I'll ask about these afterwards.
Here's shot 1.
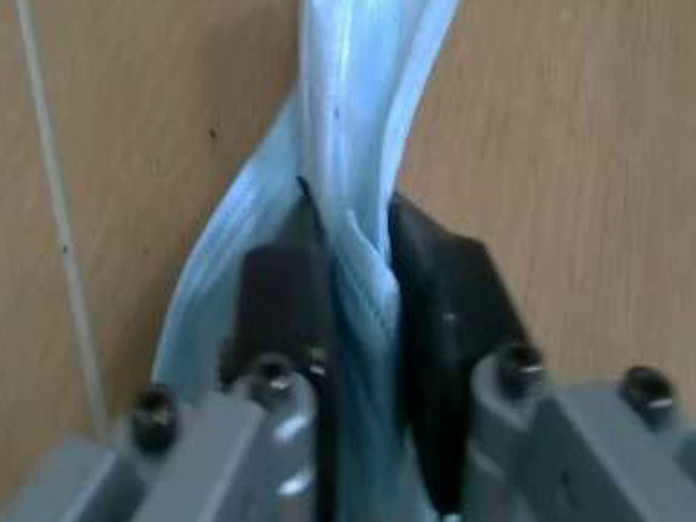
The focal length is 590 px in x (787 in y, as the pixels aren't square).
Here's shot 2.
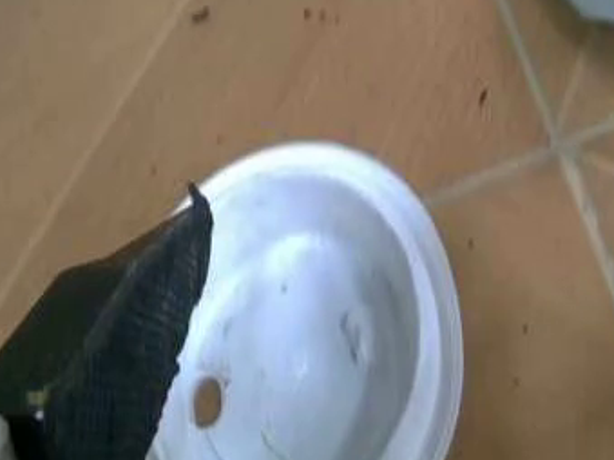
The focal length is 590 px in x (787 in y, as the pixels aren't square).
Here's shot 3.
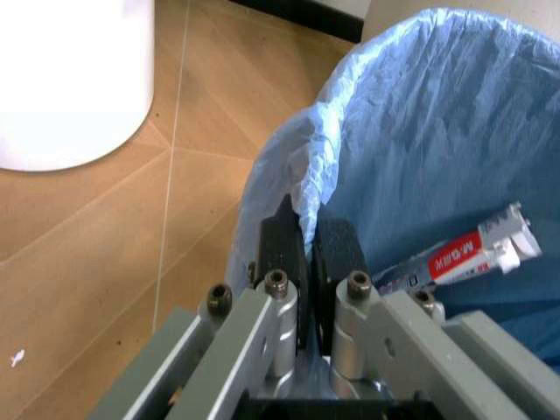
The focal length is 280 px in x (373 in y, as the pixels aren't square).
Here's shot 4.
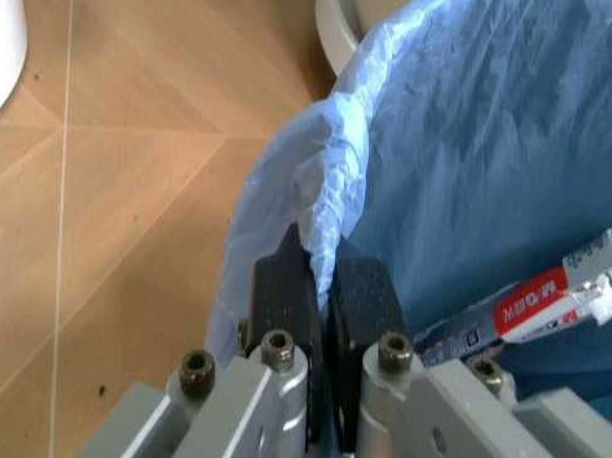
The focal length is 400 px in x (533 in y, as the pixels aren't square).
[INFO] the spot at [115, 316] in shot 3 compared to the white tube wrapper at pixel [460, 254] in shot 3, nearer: the white tube wrapper at pixel [460, 254] in shot 3
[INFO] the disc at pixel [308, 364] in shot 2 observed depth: 0.19 meters
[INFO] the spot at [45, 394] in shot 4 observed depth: 0.34 meters
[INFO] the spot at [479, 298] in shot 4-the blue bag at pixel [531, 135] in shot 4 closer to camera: the blue bag at pixel [531, 135] in shot 4
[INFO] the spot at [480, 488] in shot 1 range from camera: 0.09 meters
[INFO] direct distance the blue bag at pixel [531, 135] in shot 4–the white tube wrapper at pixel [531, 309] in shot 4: 0.06 meters
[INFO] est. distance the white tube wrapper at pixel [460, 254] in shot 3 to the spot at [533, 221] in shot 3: 0.05 meters
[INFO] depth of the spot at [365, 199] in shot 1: 0.13 meters
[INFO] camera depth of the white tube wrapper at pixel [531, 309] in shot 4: 0.20 meters
